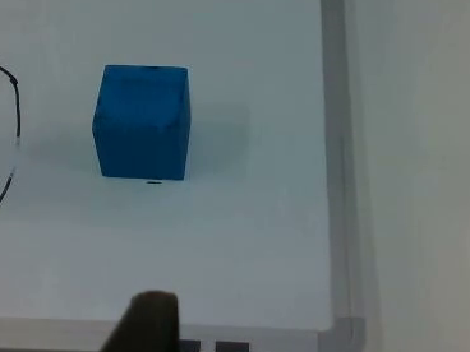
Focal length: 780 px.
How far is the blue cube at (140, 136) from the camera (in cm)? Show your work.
True span ≈ 6.8 cm
Endpoints: (139, 177), (143, 66)
Span in pixels = sqrt((143 - 139)^2 + (177 - 66)^2) = 111 px
Distance = focal length * true span / span in pixels = 780 * 6.8 / 111 = 47.8 cm
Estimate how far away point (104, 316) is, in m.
0.422
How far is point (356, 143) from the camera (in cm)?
49.7
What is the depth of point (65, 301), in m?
0.429
